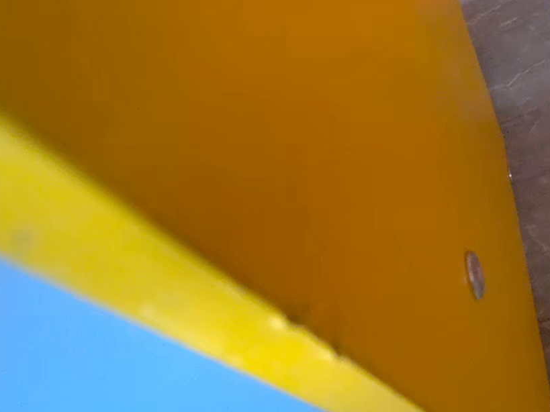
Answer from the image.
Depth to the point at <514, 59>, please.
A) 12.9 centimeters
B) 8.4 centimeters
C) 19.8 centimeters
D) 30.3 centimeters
D
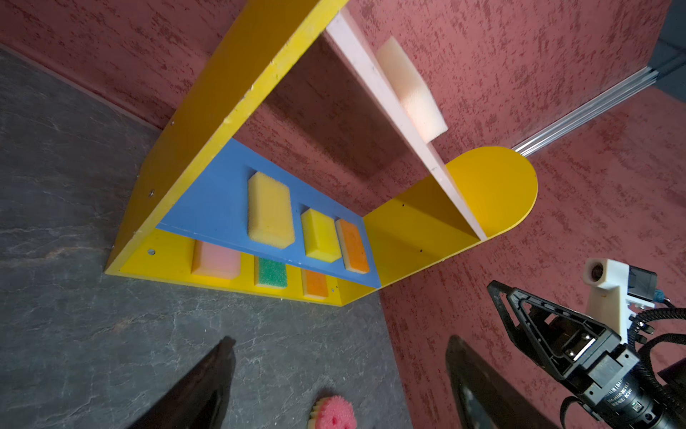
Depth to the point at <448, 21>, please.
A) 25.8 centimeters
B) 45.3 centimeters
B
